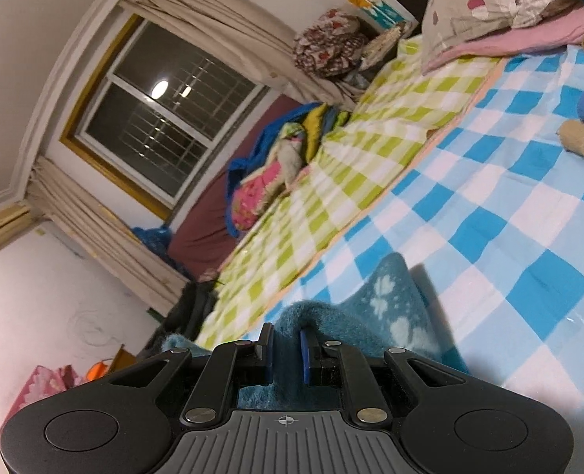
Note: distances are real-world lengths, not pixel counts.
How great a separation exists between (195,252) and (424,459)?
234.7 centimetres

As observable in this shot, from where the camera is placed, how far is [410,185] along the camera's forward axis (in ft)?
1.38

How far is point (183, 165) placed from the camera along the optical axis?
2.32 meters

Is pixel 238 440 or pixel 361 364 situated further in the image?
pixel 361 364

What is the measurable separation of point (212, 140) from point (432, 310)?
2285 mm

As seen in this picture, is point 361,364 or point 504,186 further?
point 504,186

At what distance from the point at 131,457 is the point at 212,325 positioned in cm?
84.0

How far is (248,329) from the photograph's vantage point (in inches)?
22.59

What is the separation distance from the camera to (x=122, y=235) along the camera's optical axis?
84.98 inches

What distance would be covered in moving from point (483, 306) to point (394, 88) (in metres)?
0.86

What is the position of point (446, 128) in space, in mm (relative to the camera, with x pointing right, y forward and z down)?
(263, 431, -191)

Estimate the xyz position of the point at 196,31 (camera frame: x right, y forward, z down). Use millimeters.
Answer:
(-677, 1659, -1510)

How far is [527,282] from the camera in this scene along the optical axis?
0.16m

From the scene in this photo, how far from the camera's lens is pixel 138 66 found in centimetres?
193.7

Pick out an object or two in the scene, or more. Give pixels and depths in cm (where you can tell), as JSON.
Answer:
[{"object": "teal garment", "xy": [385, 310], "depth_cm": 23.4}, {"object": "blue checked sheet", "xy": [502, 224], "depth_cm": 22.0}, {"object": "tan roll", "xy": [581, 139]}, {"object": "window", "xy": [161, 122]}, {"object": "green checked sheet", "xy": [345, 177], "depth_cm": 66.5}]

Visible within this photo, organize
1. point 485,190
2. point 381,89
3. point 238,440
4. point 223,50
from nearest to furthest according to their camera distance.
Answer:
point 238,440
point 485,190
point 381,89
point 223,50

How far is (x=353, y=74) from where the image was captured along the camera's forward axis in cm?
158.7

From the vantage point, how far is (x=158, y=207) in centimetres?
234.7
